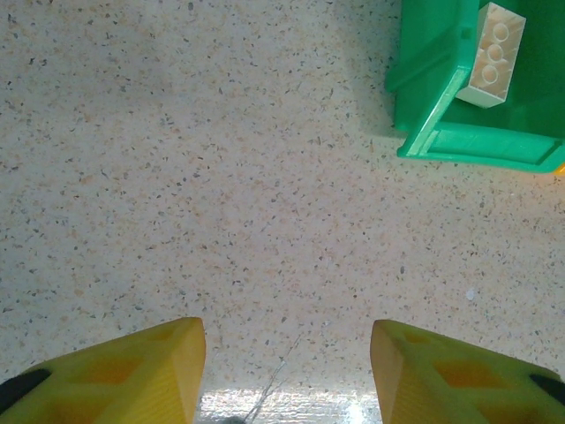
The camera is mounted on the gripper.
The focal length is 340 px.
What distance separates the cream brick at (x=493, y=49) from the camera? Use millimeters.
~242 millimeters

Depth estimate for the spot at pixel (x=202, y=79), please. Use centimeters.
~22.3 centimeters

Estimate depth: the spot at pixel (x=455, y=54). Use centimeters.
~17.5 centimeters

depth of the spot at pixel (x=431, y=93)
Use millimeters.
~196 millimeters

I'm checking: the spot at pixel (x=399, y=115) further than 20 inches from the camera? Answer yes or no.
no

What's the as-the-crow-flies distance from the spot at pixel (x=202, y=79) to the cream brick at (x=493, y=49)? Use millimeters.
~206 millimeters

